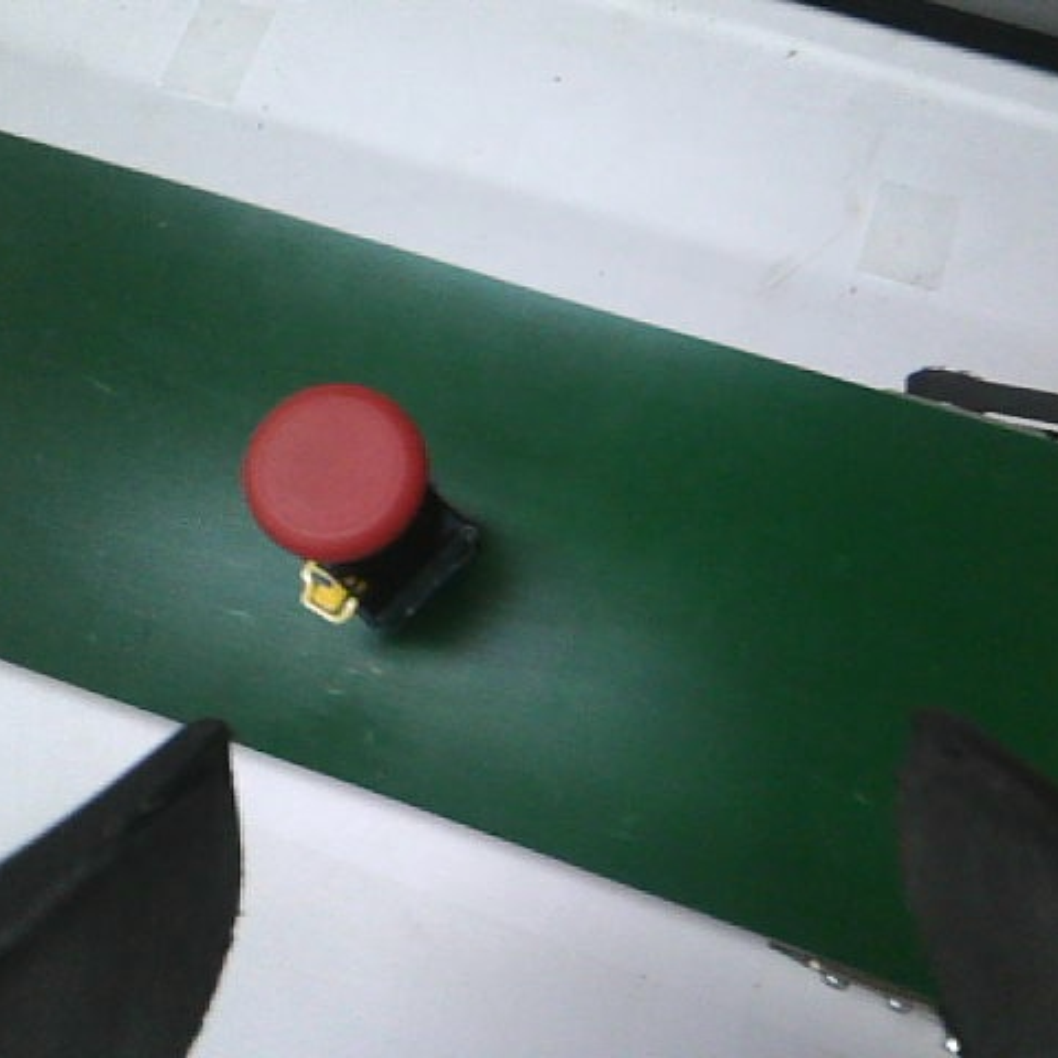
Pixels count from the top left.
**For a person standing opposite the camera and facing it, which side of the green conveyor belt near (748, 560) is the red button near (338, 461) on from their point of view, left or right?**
right

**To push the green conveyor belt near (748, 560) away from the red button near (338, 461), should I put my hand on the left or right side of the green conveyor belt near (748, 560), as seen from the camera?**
left

